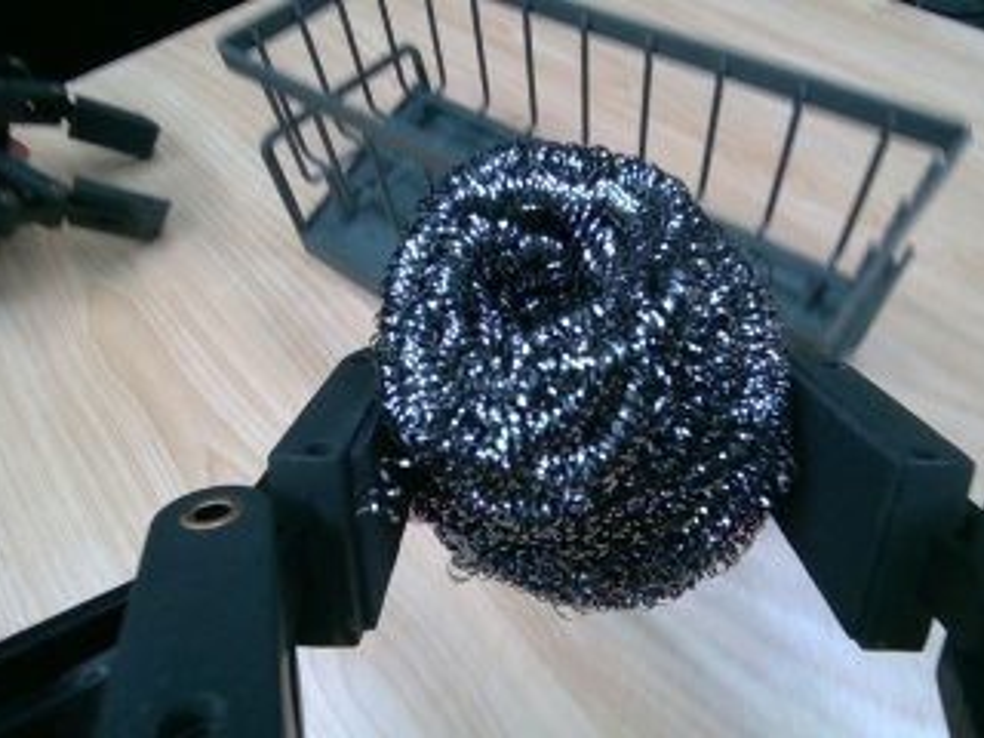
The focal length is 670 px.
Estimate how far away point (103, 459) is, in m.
0.261
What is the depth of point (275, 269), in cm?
31.6
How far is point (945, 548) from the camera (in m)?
0.070
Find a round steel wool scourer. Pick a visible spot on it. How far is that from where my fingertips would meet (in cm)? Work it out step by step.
Where the fingertips would meet: pixel (586, 407), depth ≈ 11.2 cm
Round steel wool scourer: pixel (582, 370), depth ≈ 7.5 cm
Ahead = object depth - fingertip depth = 7.5 - 11.2 = -3.7 cm
Right of the fingertips ≈ -0.3 cm
Down from the fingertips ≈ -0.6 cm
Total distance = sqrt(ahead^2 + right^2 + down^2) = sqrt((-3.7)^2 + (-0.3)^2 + (-0.6)^2) = 3.8 cm
